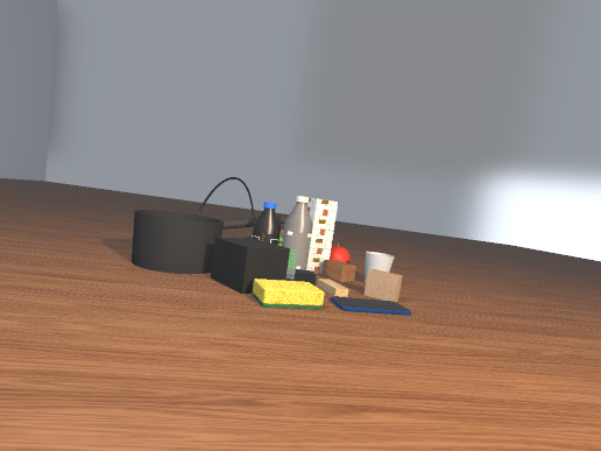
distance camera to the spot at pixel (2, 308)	17.4 inches
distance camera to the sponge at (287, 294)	24.7 inches
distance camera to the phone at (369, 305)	27.7 inches
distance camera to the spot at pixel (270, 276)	28.4 inches
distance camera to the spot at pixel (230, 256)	28.1 inches
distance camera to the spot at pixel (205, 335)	18.0 inches
